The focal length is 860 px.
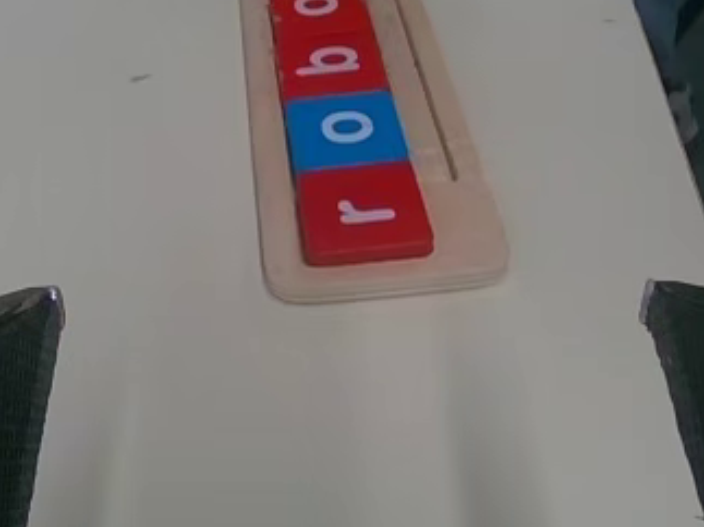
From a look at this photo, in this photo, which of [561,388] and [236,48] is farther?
[236,48]

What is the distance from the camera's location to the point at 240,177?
24.0cm

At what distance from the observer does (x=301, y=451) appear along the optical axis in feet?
0.604

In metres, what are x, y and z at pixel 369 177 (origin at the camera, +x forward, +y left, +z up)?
(0.232, -0.004, 0.023)

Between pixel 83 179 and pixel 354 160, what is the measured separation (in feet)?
0.251

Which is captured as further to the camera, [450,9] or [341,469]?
[450,9]

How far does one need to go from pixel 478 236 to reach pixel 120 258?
0.092m

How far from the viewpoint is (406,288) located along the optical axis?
8.41 inches

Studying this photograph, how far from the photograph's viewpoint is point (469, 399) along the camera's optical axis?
0.193m

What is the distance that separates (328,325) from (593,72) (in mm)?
128

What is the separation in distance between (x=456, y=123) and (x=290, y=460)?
118 mm

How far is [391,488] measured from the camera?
0.179 m

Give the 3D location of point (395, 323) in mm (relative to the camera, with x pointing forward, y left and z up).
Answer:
(208, -10, -14)

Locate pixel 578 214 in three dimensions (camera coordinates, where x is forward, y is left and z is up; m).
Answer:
(0.232, -0.059, 0.013)

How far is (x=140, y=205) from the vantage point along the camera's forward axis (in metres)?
0.233

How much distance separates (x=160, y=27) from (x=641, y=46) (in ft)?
0.524

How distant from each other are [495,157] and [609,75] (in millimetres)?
55

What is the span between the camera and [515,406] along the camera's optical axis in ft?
0.632

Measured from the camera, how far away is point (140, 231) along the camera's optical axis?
0.226m

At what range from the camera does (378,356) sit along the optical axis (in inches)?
7.92

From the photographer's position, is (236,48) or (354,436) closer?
(354,436)

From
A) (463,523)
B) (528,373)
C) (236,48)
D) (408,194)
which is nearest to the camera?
(463,523)

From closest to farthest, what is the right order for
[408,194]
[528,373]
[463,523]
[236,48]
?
[463,523] → [528,373] → [408,194] → [236,48]
